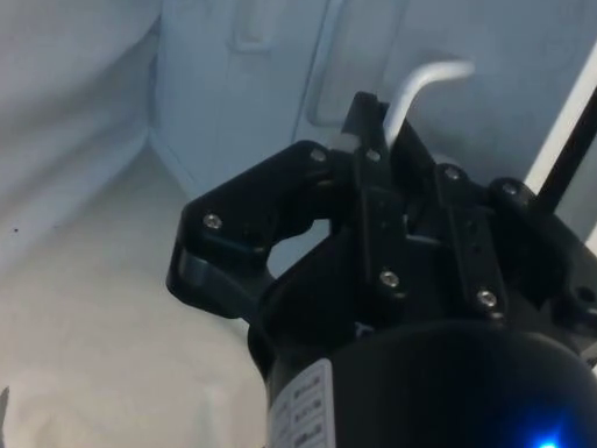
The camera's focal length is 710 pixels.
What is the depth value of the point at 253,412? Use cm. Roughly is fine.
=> approximately 88 centimetres
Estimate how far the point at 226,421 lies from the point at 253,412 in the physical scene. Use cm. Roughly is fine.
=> approximately 4 centimetres
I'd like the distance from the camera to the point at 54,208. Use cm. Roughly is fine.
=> approximately 54 centimetres
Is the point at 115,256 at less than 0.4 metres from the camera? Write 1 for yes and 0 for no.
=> 0
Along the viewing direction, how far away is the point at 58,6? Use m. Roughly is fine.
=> approximately 0.44 metres
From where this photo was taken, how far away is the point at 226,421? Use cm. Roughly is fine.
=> approximately 85 centimetres
